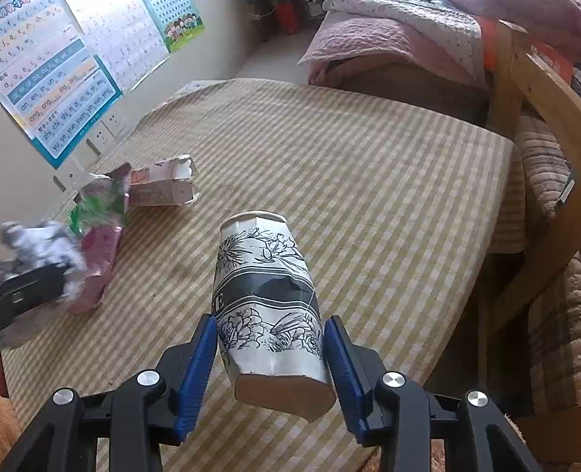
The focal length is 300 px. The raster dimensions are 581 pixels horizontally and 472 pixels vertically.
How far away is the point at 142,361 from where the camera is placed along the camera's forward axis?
17.9cm

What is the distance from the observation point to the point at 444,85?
1.056 ft

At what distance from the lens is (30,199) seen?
1.819ft

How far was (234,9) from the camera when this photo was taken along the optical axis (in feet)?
5.066

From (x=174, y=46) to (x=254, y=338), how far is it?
4.678ft

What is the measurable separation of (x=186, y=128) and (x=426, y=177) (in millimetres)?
302

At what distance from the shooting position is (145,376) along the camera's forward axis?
0.070 m

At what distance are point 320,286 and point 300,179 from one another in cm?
10.3

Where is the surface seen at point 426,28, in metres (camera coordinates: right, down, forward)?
(0.191, -0.286, 0.299)

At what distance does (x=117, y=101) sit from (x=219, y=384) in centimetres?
104.2

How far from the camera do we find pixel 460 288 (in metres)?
0.158

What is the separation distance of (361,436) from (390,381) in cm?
1.8

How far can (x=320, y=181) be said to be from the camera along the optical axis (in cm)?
24.2

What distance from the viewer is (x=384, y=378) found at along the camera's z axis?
0.075m

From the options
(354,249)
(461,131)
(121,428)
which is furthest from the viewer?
(461,131)

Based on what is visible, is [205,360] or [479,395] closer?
[479,395]

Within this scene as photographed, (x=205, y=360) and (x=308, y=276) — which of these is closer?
(x=205, y=360)

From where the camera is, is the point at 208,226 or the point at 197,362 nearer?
the point at 197,362

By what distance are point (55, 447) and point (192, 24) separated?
1.671 meters

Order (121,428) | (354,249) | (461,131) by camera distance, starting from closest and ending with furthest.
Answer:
1. (121,428)
2. (354,249)
3. (461,131)

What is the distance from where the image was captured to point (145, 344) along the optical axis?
0.188m

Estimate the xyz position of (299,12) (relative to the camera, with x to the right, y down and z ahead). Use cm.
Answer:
(10.3, -177.4, 184.1)

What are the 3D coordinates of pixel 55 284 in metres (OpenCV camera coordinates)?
(-0.129, 0.025, 0.122)
